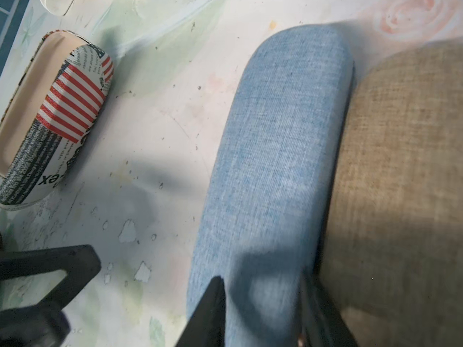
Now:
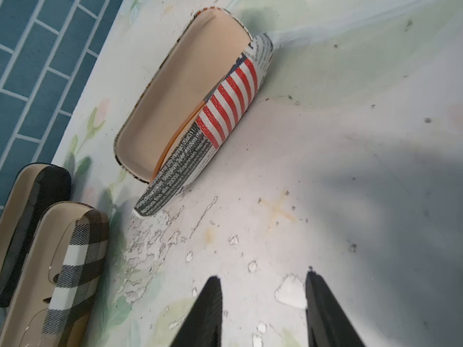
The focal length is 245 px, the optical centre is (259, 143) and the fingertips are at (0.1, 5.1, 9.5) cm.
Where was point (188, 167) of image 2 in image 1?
[39, 156]
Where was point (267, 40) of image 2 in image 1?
[92, 49]
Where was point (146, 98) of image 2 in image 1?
[12, 112]
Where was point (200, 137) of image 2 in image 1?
[42, 129]
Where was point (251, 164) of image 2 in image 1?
[106, 148]
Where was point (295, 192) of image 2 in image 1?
[131, 160]
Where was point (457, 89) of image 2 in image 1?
[213, 63]
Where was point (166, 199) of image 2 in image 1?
[27, 187]
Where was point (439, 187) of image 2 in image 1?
[202, 129]
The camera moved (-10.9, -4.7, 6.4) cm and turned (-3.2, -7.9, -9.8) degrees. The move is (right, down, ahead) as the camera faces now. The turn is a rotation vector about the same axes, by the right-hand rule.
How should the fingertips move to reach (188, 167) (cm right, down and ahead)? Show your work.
Match in image 1: (39, 156)
Lens distortion: small
With the camera's turn undone = (39, 156) rotated by (3.2, 7.9, 9.8) degrees = (95, 111)
Shift in x = 95 − 188 = -93 px
Pixels from centre = 95 − 259 = -164 px
Depth = (focal length × move right − pixels from centre × move ahead) / shift = (245 × (-10.9) − (-164) × 6.4) / (-93) = (-2670.5 − (-1049.6)) / (-93) = -1620.9 / (-93) = 17.4 cm
Right of the camera = (x − centre x) × depth / focal length = (188 − 259) × 17.4 / 245 = -5.0 cm
Down from the camera = (y − centre y) × depth / focal length = (167 − 143) × 17.4 / 245 = 1.7 cm
From the fingertips = (right, down, depth) − fingertips = (-5.0, 1.7, 17.4) − (0.1, 5.1, 9.5) = (-5.1, -3.4, 7.9) cm
Between the fingers? no
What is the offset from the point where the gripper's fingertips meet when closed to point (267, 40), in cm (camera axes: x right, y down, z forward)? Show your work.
Match in image 1: (92, 49)
Lens distortion: small
With the camera's turn undone = (92, 49) rotated by (3.2, 7.9, 9.8) degrees = (152, 18)
Shift in x = 152 − 267 = -115 px
Pixels from centre = 152 − 259 = -107 px
Depth = (focal length × move right − pixels from centre × move ahead) / shift = (245 × (-10.9) − (-107) × 6.4) / (-115) = (-2670.5 − (-684.8)) / (-115) = -1985.7 / (-115) = 17.3 cm
Right of the camera ≈ 0.5 cm
Down from the camera ≈ -6.7 cm
From the fingertips = (right, down, depth) − fingertips = (0.5, -6.7, 17.3) − (0.1, 5.1, 9.5) = (0.4, -11.8, 7.8) cm
Between the fingers? no
